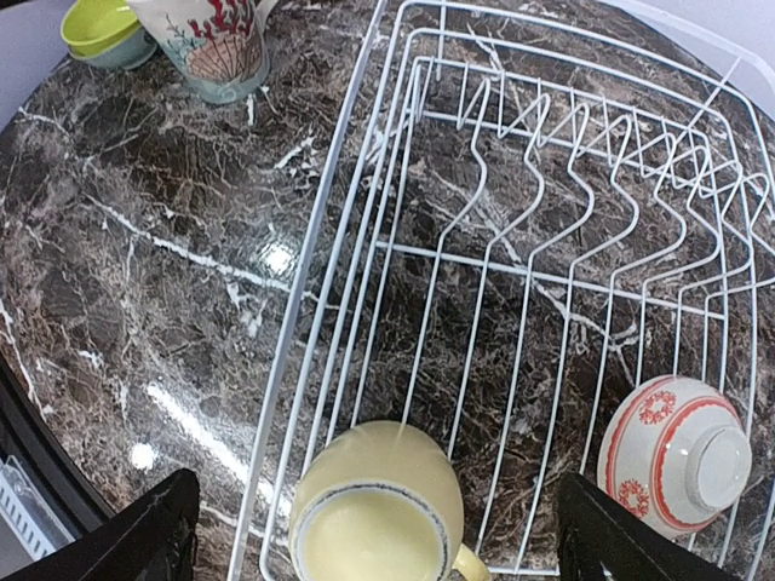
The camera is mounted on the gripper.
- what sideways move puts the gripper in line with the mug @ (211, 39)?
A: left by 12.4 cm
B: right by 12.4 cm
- A: left by 12.4 cm
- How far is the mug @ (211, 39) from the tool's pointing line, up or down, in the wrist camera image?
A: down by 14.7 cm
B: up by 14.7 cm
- B: up by 14.7 cm
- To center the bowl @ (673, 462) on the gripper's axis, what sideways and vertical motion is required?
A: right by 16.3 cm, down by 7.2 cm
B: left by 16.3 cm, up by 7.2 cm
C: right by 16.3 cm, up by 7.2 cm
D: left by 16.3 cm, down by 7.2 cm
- A: right by 16.3 cm, down by 7.2 cm
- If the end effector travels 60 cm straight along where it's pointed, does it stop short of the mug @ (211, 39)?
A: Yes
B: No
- B: No
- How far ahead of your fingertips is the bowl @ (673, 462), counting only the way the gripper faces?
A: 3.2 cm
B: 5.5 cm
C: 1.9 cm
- B: 5.5 cm
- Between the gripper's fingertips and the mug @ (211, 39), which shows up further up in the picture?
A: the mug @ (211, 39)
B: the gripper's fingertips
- A: the mug @ (211, 39)
